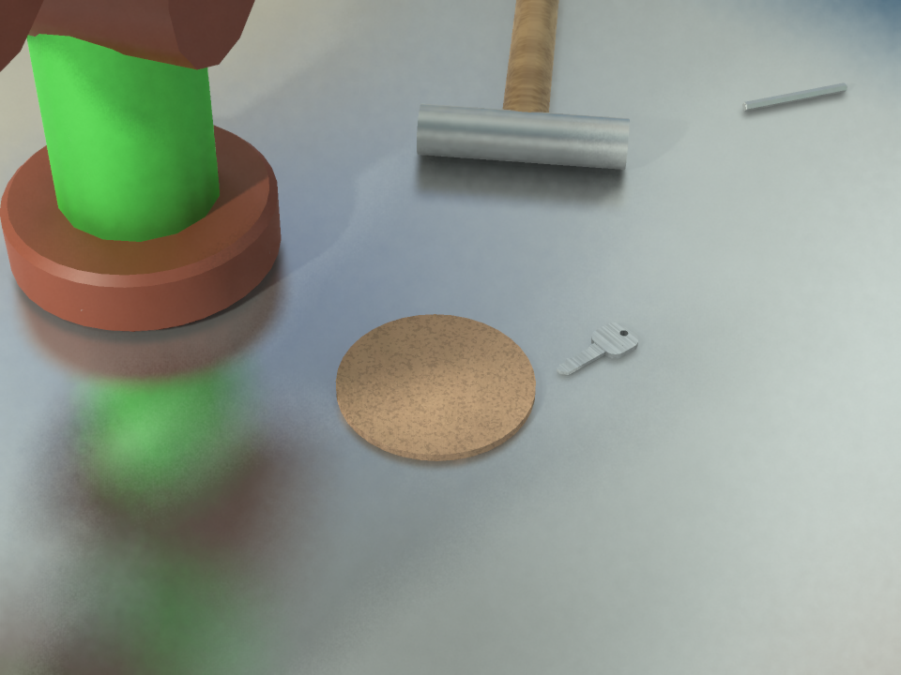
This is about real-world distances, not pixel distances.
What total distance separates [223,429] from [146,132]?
0.445ft

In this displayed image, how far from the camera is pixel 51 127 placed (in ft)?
2.385

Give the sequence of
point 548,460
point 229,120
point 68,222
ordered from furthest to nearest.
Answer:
point 229,120 → point 68,222 → point 548,460

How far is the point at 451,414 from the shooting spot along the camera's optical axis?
717mm

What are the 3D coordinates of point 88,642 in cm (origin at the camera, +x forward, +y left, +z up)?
(62.9, 14.0, -11.9)

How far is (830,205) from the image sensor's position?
83.8 centimetres

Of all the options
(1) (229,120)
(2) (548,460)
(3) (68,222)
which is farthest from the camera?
(1) (229,120)

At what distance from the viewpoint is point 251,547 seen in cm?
66.5

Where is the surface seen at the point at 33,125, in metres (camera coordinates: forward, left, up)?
(0.877, 0.226, 0.115)

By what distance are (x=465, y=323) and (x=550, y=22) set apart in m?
0.241

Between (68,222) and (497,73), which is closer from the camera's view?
(68,222)

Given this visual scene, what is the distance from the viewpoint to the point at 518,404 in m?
0.723

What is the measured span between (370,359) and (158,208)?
120 millimetres

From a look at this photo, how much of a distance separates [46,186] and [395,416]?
0.698 feet

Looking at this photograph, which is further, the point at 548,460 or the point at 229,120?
the point at 229,120

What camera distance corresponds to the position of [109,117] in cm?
70.5

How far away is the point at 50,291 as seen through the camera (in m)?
0.750

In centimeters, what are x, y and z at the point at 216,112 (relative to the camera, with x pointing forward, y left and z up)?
(88.9, 12.8, 12.3)

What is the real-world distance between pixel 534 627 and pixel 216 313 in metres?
0.232

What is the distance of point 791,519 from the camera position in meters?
0.681

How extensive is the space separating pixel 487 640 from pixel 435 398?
0.131 metres

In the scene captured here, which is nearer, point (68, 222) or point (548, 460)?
point (548, 460)

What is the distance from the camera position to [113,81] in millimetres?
692
